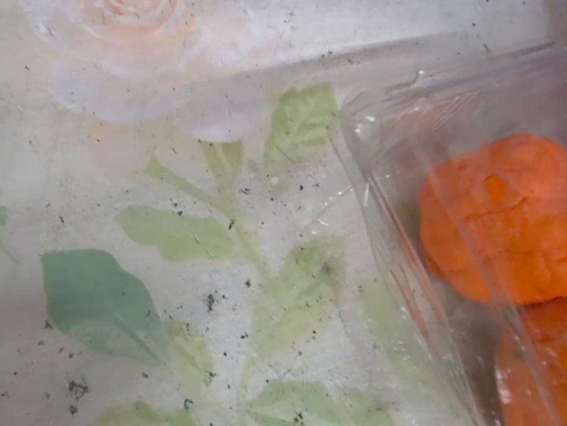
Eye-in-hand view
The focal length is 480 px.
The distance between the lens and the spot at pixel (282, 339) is 18.3 cm.
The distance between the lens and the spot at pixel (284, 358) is 18.2 cm.
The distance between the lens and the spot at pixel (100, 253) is 16.3 cm.
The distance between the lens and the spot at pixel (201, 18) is 21.0 cm.
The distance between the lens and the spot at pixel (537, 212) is 19.8 cm.
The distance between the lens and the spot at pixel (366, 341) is 19.9 cm.
